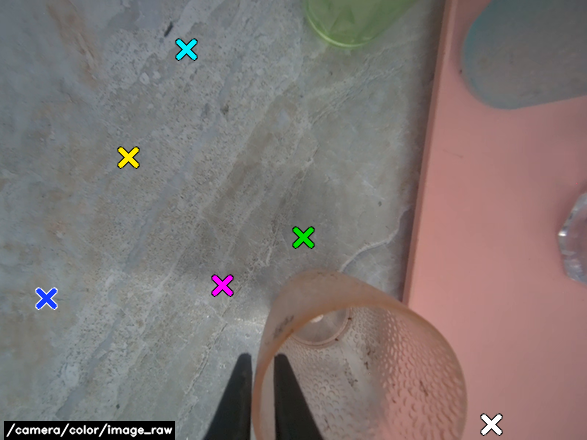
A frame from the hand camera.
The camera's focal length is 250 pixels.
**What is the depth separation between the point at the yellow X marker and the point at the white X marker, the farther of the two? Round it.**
4 centimeters

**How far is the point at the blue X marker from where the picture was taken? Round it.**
14 centimeters

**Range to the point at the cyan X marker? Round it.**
14 centimeters

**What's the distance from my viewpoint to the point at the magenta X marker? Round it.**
16 centimeters

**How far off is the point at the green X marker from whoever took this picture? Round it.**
16 centimeters

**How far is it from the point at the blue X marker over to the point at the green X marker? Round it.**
17 centimeters

